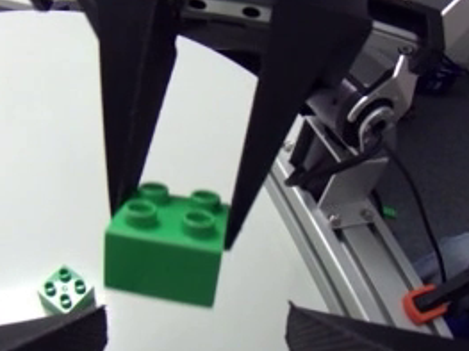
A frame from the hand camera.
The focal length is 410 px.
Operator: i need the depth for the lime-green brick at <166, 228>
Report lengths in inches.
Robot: 4.5
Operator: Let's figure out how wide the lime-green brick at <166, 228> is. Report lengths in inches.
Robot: 1.3
